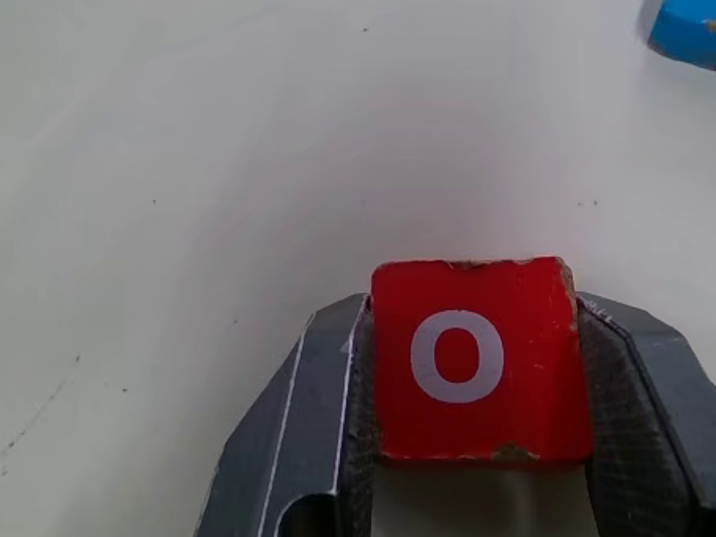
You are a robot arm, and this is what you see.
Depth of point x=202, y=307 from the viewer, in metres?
0.112 m

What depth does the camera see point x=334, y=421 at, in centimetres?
6.7 cm

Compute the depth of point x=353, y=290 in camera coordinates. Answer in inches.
4.5 in

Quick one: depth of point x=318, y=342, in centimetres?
8.0 cm

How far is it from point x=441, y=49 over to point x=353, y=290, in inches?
2.3 in

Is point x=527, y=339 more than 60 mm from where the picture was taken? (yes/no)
Yes

